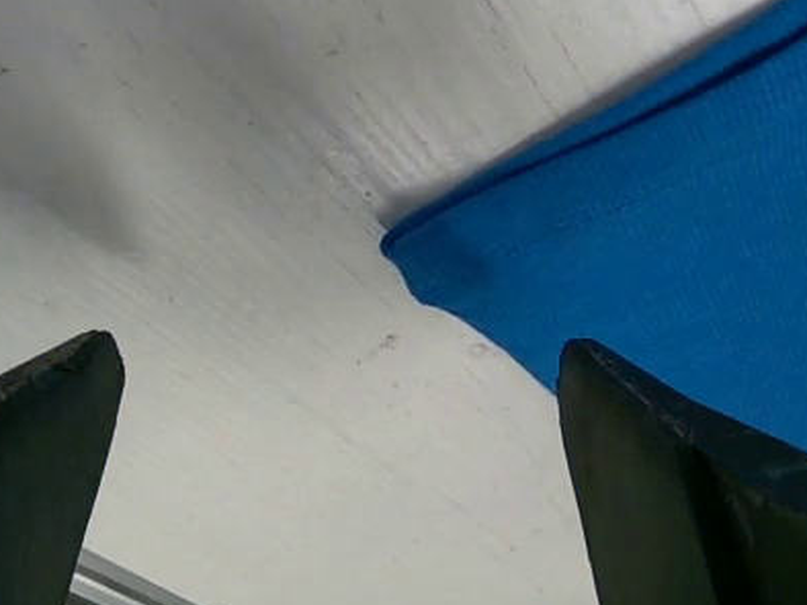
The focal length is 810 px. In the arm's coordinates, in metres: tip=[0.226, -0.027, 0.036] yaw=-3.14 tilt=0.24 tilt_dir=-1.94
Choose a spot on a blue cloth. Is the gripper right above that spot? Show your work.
Blue cloth: at (791, 226)
Going straight down, the gripper lands at: (327, 266)
Gap right in the picture ≈ 0.098 m
Gap up in the picture ≈ 0.008 m
Picture right, in the arm's axes = (cos(yaw), sin(yaw)) = (cos(-3.14), sin(-3.14)) = (-1.000, -0.002)
Picture up, in the arm's axes = (-sin(yaw), cos(yaw)) = (0.002, -1.000)
Move = gap right × picture right + gap up × picture up = 0.098 × (-1.000, -0.002) + 0.008 × (0.002, -1.000) = (-0.098, -0.008) m
Target = tip + move = (0.226, -0.027) + (-0.098, -0.008) = (0.128, -0.035) m
Length of the move = √((-0.098)² + (-0.008)²) = 0.098 m
Lined up (within 0.02 m)? 0.098 ≥ 0.02, so no
